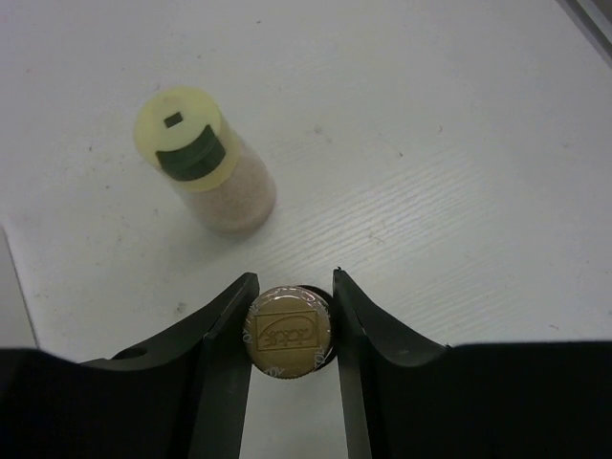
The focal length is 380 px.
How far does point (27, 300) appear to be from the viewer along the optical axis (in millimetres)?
288

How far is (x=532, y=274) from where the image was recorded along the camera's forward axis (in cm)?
25.5

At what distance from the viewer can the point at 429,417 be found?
1.65 inches

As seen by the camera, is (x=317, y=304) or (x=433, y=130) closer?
(x=317, y=304)

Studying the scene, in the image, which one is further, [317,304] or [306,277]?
[306,277]

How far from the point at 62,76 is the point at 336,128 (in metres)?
0.256

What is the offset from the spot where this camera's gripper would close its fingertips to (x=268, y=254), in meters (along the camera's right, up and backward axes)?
(-0.024, 0.003, -0.129)

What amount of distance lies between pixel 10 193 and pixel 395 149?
32.0 cm

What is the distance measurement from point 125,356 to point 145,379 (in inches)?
1.02

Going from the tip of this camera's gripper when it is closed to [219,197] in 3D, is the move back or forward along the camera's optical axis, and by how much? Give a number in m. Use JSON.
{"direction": "forward", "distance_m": 0.076}

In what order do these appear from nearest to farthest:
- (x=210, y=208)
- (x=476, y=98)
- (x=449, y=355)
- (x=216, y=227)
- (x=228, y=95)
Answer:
(x=449, y=355)
(x=210, y=208)
(x=216, y=227)
(x=476, y=98)
(x=228, y=95)

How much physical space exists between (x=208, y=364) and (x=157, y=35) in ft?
1.155

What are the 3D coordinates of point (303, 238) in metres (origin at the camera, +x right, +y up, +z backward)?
(-0.003, -0.004, -0.278)

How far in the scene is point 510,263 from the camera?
0.259m

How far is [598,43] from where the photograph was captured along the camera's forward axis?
29.6 centimetres

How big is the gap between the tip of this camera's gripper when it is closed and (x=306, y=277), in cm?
12.2

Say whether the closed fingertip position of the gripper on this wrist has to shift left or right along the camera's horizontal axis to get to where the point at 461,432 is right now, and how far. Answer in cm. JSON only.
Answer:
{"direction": "right", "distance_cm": 1.9}

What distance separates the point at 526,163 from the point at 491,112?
0.048m

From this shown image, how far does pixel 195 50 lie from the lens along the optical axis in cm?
33.0

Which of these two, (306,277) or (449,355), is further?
(306,277)

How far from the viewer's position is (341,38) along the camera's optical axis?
1.044 ft

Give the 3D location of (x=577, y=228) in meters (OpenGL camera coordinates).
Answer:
(0.188, 0.003, -0.260)

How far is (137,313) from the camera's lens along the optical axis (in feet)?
0.908

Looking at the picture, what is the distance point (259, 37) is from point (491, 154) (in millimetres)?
217

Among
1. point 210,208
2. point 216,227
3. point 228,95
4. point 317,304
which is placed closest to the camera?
point 317,304

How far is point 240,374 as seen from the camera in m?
0.112

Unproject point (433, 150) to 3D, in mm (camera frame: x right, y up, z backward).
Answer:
(96, 63, -285)
